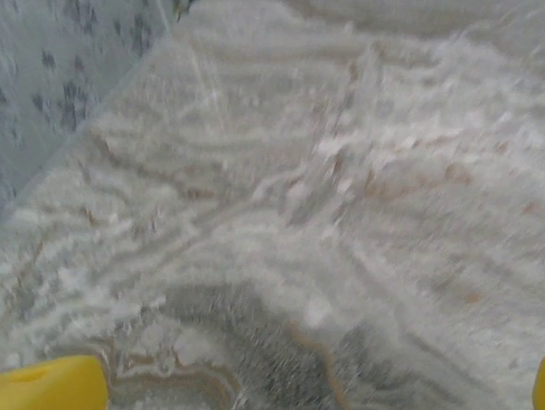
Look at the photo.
Ranking the point at 459,53 and the point at 476,105 by depth, the farther comes out as the point at 459,53.
The camera sees the point at 111,174 at a depth of 26.7 cm.
Of the point at 517,25 and the point at 262,165, the one with the larger depth is the point at 517,25.
The distance between the lens and the point at 475,157 is 23.4 cm.
From the lens, the point at 420,180 is about 22.9 cm away.
The vector from the point at 420,180 to the point at 476,105 has a length of 7.6 cm.
Going straight from the point at 459,53 to the point at 111,174 covers 24.6 cm.
